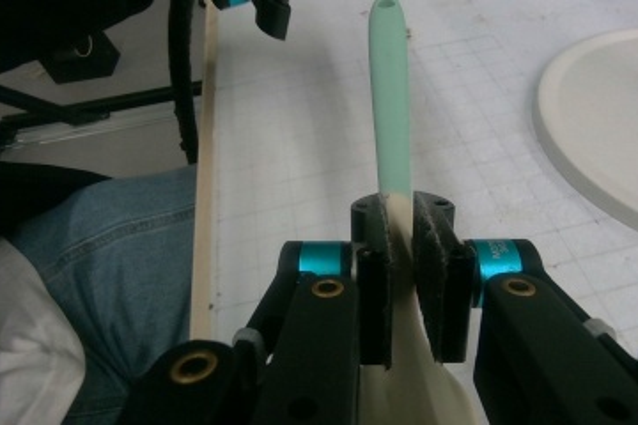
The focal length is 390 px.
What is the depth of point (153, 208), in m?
0.322
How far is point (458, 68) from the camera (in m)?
0.307
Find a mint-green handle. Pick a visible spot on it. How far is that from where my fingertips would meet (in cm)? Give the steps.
Where the fingertips would meet: pixel (390, 234), depth: about 11.2 cm
Mint-green handle: pixel (389, 107), depth: about 11.3 cm
Ahead = object depth - fingertip depth = 11.3 - 11.2 = 0.1 cm
Right of the fingertips: about 0.0 cm
Down from the fingertips: about -3.7 cm
Distance = sqrt(ahead^2 + right^2 + down^2) = sqrt(0.1^2 + 0.0^2 + (-3.7)^2) = 3.7 cm
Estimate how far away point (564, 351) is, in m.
0.054
